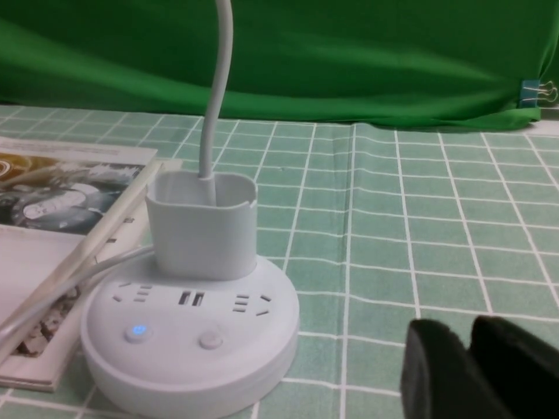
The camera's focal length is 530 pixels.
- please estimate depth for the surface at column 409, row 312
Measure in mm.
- ~366 millimeters
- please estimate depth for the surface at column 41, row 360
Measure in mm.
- ~318 millimeters
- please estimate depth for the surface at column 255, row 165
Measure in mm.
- ~543 millimeters
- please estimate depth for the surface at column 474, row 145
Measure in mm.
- ~575 millimeters
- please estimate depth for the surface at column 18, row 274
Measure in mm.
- ~340 millimeters
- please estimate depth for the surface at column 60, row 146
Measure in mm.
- ~508 millimeters
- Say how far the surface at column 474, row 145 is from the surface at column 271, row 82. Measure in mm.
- ~243 millimeters
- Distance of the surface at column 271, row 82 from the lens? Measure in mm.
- ~639 millimeters
